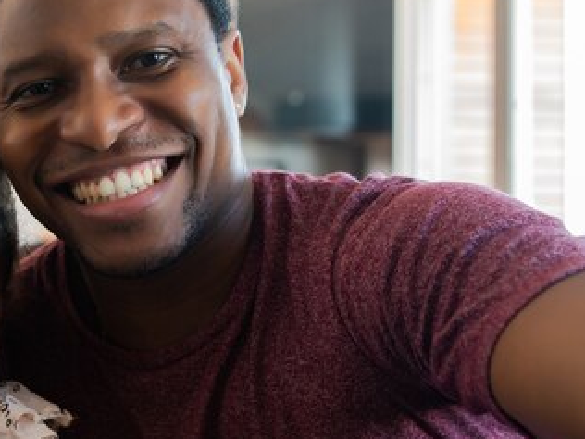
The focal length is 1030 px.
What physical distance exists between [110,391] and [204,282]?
0.53 ft

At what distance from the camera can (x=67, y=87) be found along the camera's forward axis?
107 cm

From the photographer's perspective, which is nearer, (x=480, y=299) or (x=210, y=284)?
(x=480, y=299)

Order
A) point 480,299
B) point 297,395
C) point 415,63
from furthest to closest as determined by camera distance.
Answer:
point 415,63 > point 297,395 > point 480,299

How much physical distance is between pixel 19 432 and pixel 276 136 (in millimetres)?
5049

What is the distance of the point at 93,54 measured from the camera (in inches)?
41.0

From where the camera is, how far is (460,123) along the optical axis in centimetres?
560

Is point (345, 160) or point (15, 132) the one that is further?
point (345, 160)

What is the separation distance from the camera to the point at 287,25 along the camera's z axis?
19.2 feet

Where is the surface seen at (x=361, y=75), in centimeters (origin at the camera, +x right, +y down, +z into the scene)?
(39, -82, 589)

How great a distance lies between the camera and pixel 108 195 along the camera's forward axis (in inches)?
42.6

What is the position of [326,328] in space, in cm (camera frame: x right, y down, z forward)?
(3, 10, 97)

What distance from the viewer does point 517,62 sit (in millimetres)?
4271

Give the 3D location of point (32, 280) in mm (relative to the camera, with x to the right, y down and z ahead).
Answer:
(-330, 78, 1289)

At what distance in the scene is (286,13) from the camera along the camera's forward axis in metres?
5.82

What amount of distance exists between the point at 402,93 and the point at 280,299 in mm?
4640

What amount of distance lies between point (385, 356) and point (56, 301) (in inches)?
19.1

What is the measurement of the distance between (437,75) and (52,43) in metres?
4.65

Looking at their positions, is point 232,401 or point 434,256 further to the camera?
point 232,401

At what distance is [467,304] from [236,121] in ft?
1.66

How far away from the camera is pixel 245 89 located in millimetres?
1290

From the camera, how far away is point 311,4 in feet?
19.0

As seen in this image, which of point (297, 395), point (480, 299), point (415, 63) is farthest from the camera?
point (415, 63)
